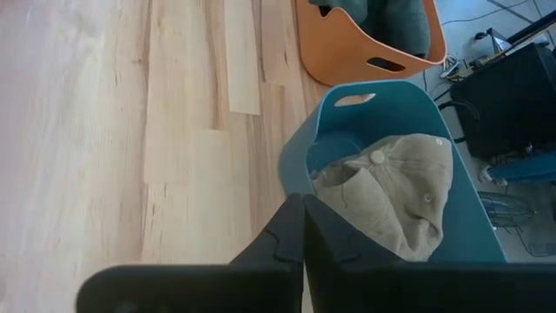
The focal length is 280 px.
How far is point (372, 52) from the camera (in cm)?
34.1
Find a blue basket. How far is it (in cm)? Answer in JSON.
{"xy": [340, 129], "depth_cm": 39.5}
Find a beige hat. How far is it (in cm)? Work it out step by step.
Location: (383, 174)
Edges: (314, 180), (446, 202)
Apparent size = sqrt((446 - 314)**2 + (202 - 180)**2) = 134 px
Real size ~ 13.8 cm
Depth = focal length * real size / apparent size = 280 * 13.8 / 134 = 28.8 cm
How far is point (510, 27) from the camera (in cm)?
319.0
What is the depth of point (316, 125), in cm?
25.1
